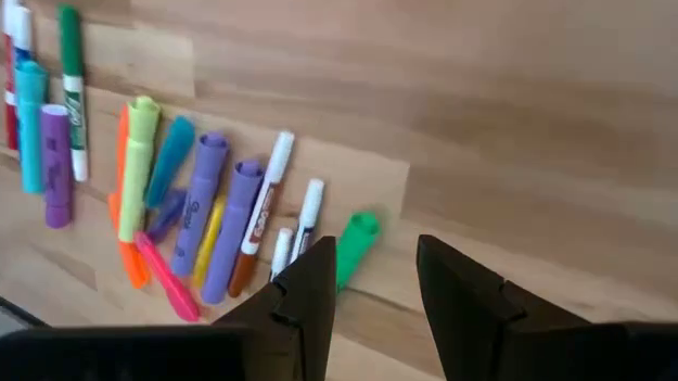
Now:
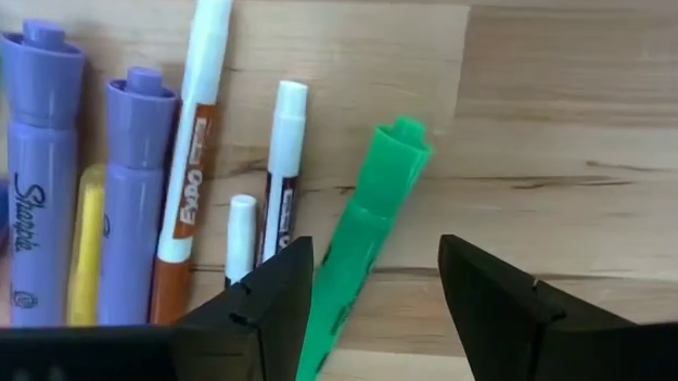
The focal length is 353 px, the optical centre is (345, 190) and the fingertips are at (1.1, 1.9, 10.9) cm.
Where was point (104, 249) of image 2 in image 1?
[217, 238]
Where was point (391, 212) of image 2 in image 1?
[351, 259]
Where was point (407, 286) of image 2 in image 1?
[365, 303]
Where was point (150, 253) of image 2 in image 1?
[237, 246]
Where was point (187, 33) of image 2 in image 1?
[272, 148]
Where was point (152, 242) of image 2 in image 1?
[239, 241]
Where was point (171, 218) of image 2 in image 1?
[250, 232]
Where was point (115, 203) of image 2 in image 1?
[225, 220]
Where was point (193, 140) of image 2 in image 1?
[266, 198]
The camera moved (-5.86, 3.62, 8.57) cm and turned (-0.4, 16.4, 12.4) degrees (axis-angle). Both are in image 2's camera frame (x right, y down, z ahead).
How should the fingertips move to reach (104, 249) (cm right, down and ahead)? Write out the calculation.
Match in image 1: (217, 238)
Lens distortion: small
With the camera's turn undone = (217, 238) rotated by (0.4, -16.4, -12.4) degrees = (103, 286)
Parallax in y = 286 - 249 = 37 px
Pixels from centre = 286 - 190 = 96 px
Depth = (focal length × move down - pixels from centre × move ahead) / parallax = (353 × 3.62 - 96 × 8.57) / 37 = (1277.86 - 822.72) / 37 = 455.14 / 37 = 12.3 cm
Right of the camera = (x - centre x) × depth / focal length = (104 - 345) × 12.3 / 353 = -8.4 cm
Down from the camera = (y - centre y) × depth / focal length = (249 - 190) × 12.3 / 353 = 2.1 cm
Offset = (right, down, depth) - fingertips = (-8.4, 2.1, 12.3) - (1.1, 1.9, 10.9) = (-9.5, 0.2, 1.4) cm
Between the fingers? no
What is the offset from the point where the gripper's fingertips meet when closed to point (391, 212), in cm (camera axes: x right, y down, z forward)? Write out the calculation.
Match in image 1: (351, 259)
Lens distortion: small
With the camera's turn undone = (351, 259) rotated by (0.4, -16.4, -12.4) degrees = (264, 267)
Parallax in x = 264 - 391 = -127 px
Pixels from centre = 264 - 345 = -81 px
Depth = (focal length × move right - pixels from centre × move ahead) / parallax = (353 × (-5.86) - (-81) × 8.57) / (-127) = (-2068.58 - (-694.17)) / (-127) = -1374.41 / (-127) = 10.8 cm
Right of the camera = (x - centre x) × depth / focal length = (391 - 345) × 10.8 / 353 = 1.4 cm
Down from the camera = (y - centre y) × depth / focal length = (212 - 190) × 10.8 / 353 = 0.7 cm
Offset = (right, down, depth) - fingertips = (1.4, 0.7, 10.8) - (1.1, 1.9, 10.9) = (0.3, -1.2, -0.1) cm
Between the fingers? maybe
